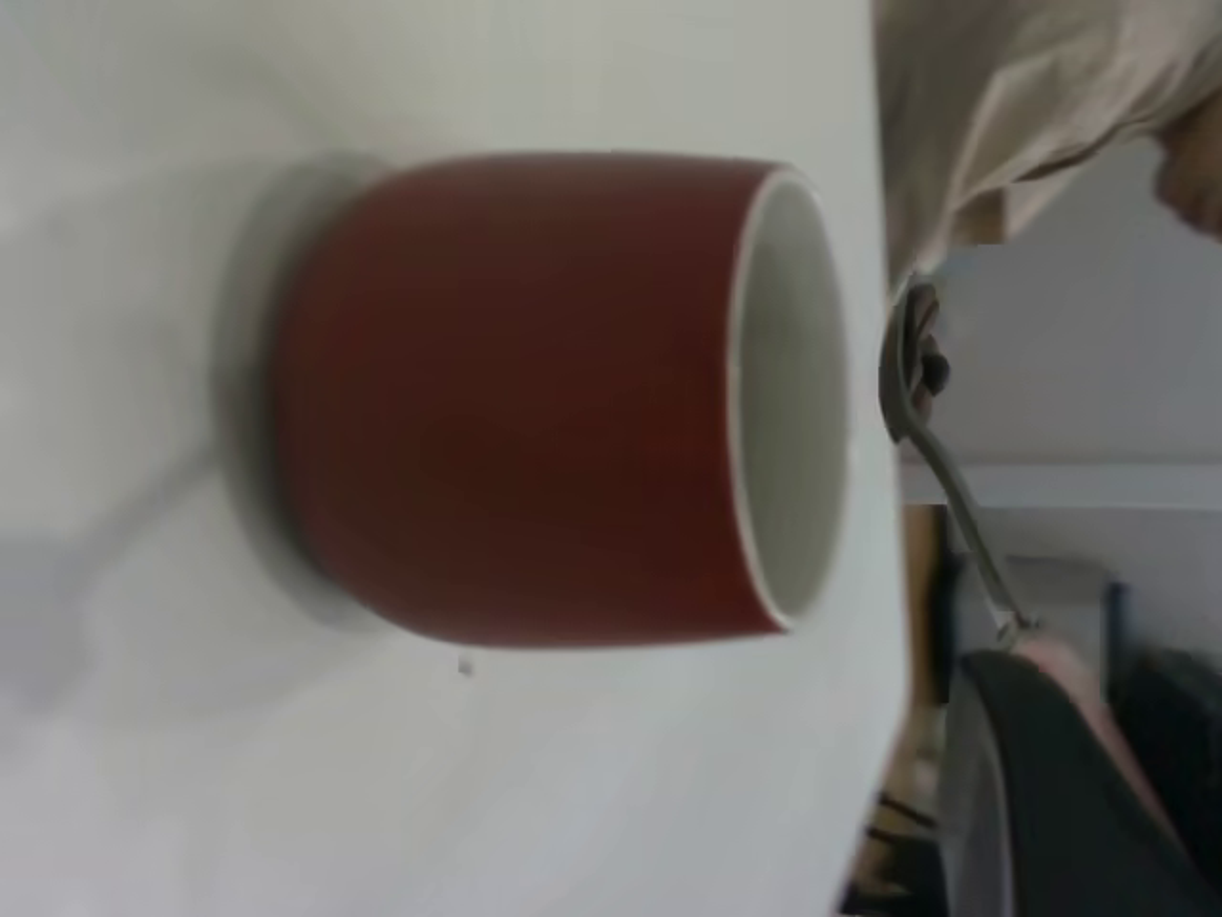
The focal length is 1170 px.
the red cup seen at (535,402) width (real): 5in
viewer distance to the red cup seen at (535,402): 7in
